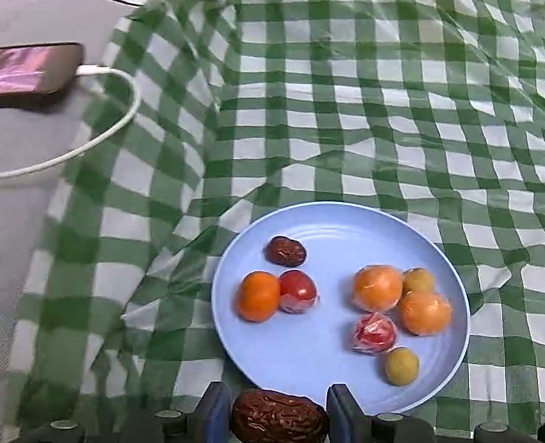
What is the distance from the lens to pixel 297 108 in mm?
560

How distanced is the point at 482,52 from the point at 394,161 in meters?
0.24

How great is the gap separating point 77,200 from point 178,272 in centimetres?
11.1

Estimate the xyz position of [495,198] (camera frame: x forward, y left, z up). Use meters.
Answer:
(0.469, -0.236, 0.029)

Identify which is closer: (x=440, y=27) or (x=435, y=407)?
(x=435, y=407)

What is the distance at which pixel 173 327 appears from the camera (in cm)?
35.0

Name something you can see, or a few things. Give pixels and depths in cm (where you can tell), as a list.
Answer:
- brown date (280, 423): 12.7 cm
- white cable (40, 167)

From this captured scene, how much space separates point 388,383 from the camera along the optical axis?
1.052 ft

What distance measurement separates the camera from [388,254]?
40.2 cm

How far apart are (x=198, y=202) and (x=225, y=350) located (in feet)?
0.53

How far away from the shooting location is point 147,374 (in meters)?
0.32

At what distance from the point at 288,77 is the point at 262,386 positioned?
16.54 inches

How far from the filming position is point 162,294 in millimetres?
365

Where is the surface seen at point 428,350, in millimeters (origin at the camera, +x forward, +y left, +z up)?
(338, -119, -96)

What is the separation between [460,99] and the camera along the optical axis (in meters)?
0.59

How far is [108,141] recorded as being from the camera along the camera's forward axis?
34.1cm

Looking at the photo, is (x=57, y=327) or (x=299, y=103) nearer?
(x=57, y=327)

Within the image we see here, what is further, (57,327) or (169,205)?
(169,205)
